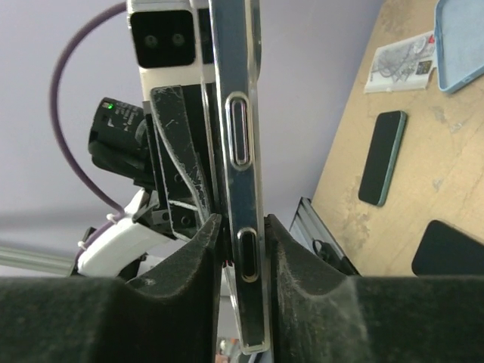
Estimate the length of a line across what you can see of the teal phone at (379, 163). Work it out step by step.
Actual size ≈ 14.5 cm
Opposite edges: (370, 203), (393, 111)
Apparent size = √((393 - 370)² + (203 - 111)²) = 95 px
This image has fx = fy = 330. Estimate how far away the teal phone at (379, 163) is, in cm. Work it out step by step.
Depth = focal length × actual size / apparent size = 330 × 14.5 / 95 = 50.4 cm
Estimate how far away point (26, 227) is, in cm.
78.2
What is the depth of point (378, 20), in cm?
62.7
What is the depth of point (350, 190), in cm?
59.5
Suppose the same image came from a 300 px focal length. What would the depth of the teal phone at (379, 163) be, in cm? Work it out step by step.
Depth = focal length × actual size / apparent size = 300 × 14.5 / 95 = 45.8 cm
